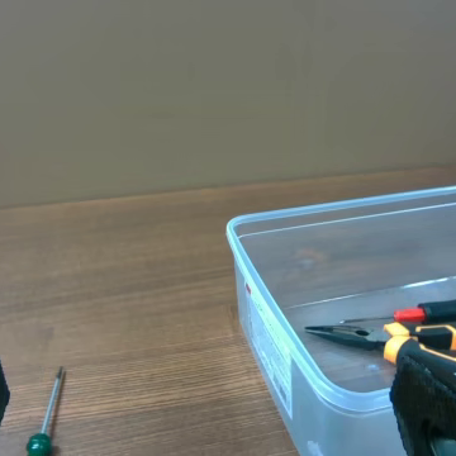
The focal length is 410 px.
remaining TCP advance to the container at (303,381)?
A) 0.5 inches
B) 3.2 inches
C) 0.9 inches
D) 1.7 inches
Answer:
B)
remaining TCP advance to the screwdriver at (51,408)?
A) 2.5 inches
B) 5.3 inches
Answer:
B)
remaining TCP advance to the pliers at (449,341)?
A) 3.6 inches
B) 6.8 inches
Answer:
B)
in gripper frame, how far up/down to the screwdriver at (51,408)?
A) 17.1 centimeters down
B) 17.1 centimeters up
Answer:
A)
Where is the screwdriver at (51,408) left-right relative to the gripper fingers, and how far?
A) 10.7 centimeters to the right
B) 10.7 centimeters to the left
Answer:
B)
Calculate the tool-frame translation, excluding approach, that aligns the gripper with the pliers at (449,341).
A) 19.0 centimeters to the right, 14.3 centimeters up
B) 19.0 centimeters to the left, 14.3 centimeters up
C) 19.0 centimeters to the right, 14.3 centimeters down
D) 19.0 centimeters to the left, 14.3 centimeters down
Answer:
C)
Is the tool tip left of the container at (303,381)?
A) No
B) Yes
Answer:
B)
